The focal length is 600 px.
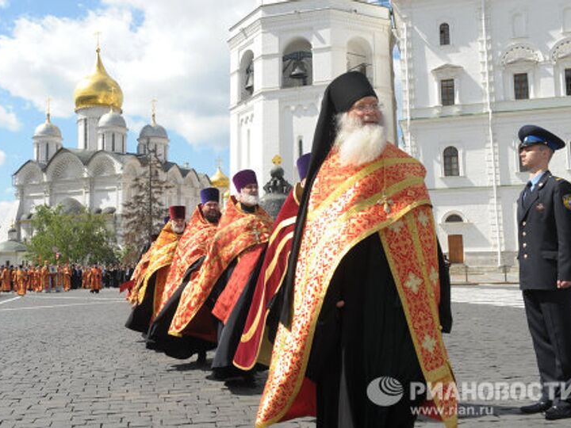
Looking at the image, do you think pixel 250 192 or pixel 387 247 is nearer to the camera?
pixel 387 247

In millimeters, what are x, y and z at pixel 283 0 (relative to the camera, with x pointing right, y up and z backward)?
(-134, 14559, -41031)

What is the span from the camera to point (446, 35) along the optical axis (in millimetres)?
35137

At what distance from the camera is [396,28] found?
1632 inches

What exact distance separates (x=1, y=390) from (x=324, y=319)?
3966mm

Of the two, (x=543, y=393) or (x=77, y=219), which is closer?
(x=543, y=393)

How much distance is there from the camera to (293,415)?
3.47 meters

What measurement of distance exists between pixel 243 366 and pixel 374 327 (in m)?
1.75

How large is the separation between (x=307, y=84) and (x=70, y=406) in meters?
38.1

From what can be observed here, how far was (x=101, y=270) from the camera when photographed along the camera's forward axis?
36.6 metres

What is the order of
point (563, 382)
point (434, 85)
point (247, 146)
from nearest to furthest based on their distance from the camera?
point (563, 382) → point (434, 85) → point (247, 146)

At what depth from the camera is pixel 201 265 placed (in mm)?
6874

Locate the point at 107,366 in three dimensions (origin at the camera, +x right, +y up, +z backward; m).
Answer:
(-2.05, -1.76, -6.94)

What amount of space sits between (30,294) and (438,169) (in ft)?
76.3

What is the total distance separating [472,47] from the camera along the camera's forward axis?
34.5 m

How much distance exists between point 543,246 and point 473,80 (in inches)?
1256

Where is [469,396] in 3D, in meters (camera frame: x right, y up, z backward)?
(1.55, -1.55, -5.10)

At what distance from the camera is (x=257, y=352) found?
4.58m

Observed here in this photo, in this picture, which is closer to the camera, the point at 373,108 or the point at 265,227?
the point at 373,108

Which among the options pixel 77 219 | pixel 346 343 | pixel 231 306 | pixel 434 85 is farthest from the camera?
pixel 77 219

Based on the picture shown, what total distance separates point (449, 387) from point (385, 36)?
42355 mm

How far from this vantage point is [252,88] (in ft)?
142

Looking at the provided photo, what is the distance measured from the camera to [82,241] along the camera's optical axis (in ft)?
177
